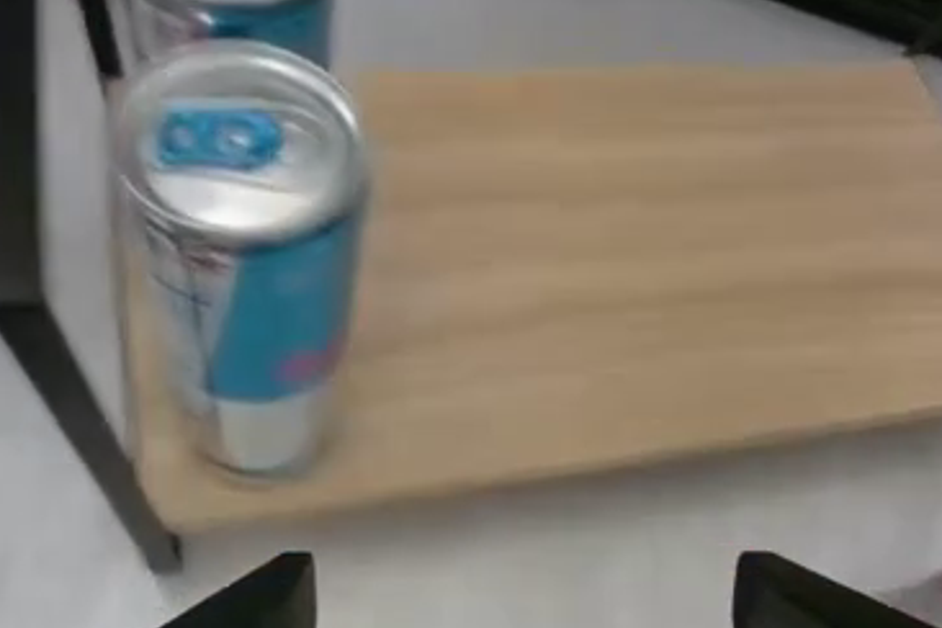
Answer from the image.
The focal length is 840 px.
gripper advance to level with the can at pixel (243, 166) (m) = 0.080
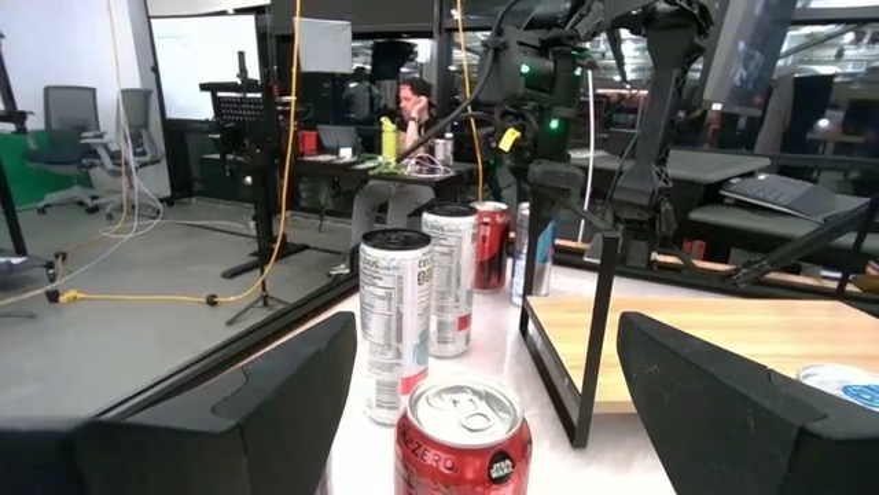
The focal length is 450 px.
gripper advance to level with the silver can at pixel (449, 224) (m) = 0.318
